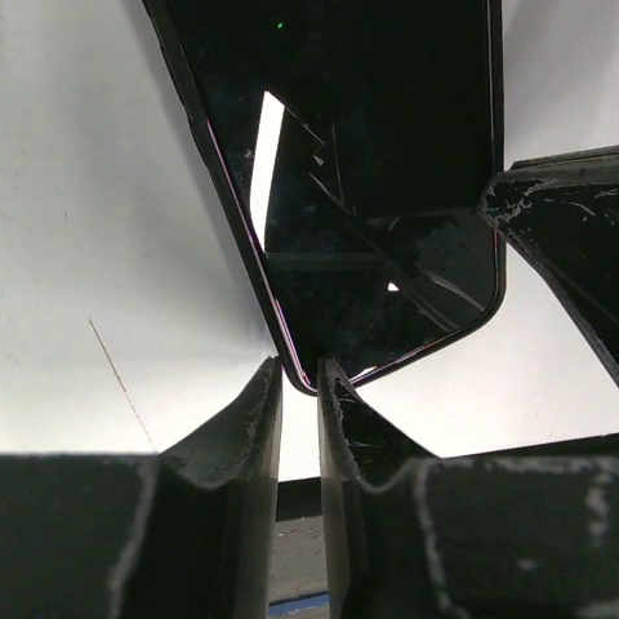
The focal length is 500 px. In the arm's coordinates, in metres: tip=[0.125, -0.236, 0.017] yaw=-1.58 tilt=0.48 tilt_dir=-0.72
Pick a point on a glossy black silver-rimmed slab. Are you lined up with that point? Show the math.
Glossy black silver-rimmed slab: pixel (344, 119)
Where the gripper would land: (291, 363)
Offset right in the image ≈ 0.011 m
Offset up in the image ≈ 0.070 m
Image right, in the arm's axes = (cos(yaw), sin(yaw)) = (cos(-1.58), sin(-1.58)) = (-0.009, -1.000)
Image up, in the arm's axes = (-sin(yaw), cos(yaw)) = (1.000, -0.009)
Move = offset right × image right + offset up × image up = 0.011 × (-0.009, -1.000) + 0.070 × (1.000, -0.009) = (0.070, -0.012) m
Target = tip + move = (0.125, -0.236) + (0.070, -0.012) = (0.195, -0.248) m
Distance to move = √(0.070² + (-0.012)²) = 0.071 m
Lined up (within 0.02 m)? 0.071 ≥ 0.02, so no
